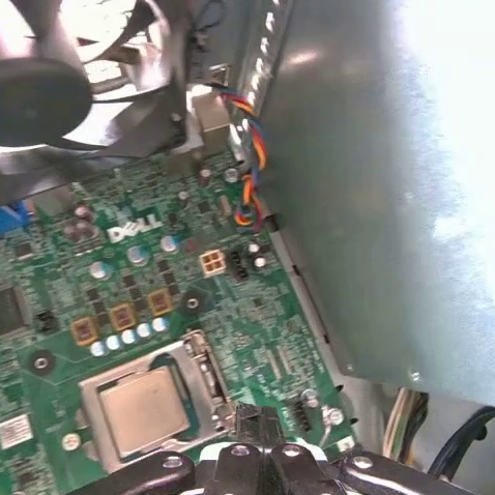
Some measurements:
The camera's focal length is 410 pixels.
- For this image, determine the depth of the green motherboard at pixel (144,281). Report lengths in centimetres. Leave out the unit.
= 20.3
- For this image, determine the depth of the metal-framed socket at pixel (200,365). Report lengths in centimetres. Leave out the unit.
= 19.1
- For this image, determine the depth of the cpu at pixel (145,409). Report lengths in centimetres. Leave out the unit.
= 18.4
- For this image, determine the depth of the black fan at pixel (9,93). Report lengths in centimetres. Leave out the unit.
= 10.4
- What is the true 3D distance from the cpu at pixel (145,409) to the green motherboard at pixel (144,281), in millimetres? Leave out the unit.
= 60
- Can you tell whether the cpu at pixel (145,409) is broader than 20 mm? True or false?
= True.
